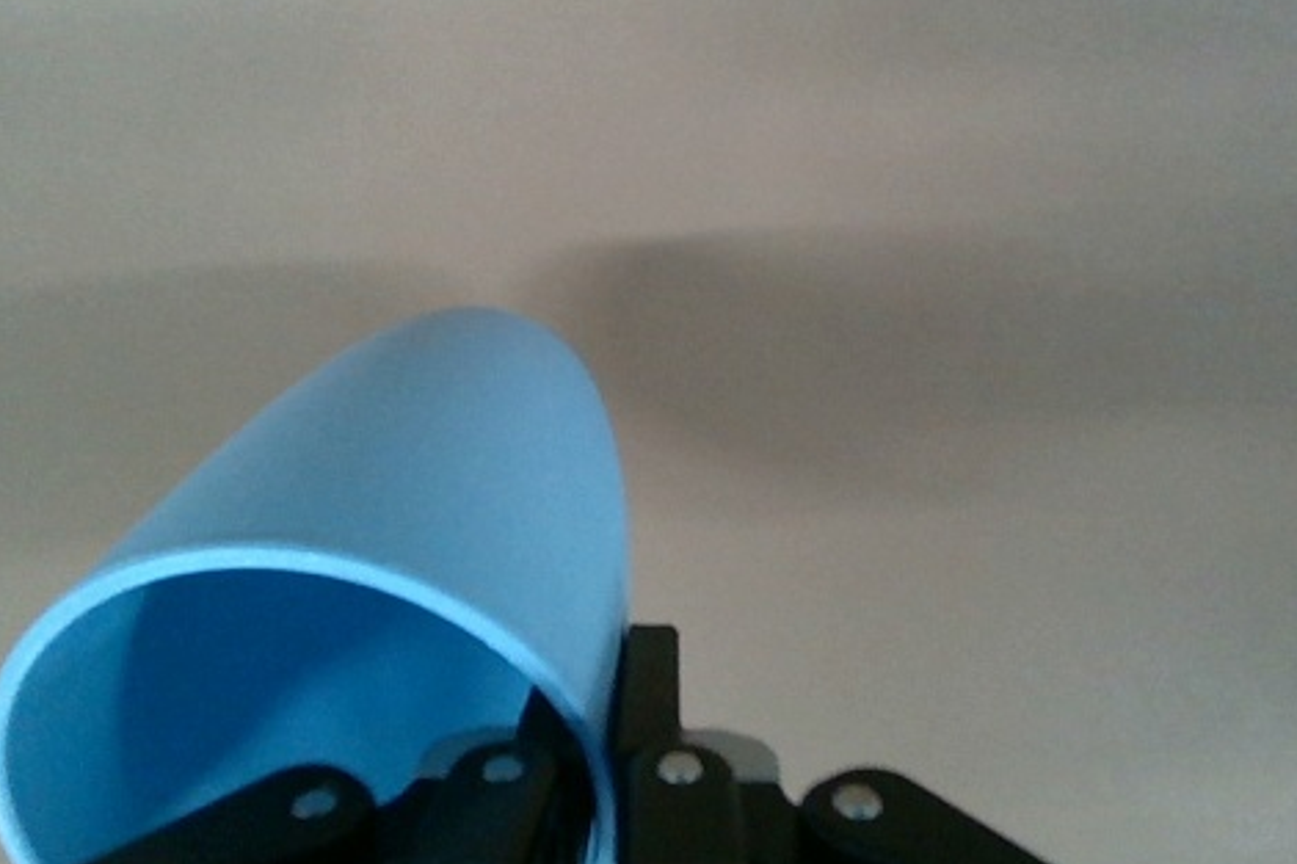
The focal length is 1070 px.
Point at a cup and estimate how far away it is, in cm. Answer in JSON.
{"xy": [393, 558], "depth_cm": 12.0}
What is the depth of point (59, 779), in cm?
14.5
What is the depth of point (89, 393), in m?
0.29
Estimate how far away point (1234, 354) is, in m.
0.29
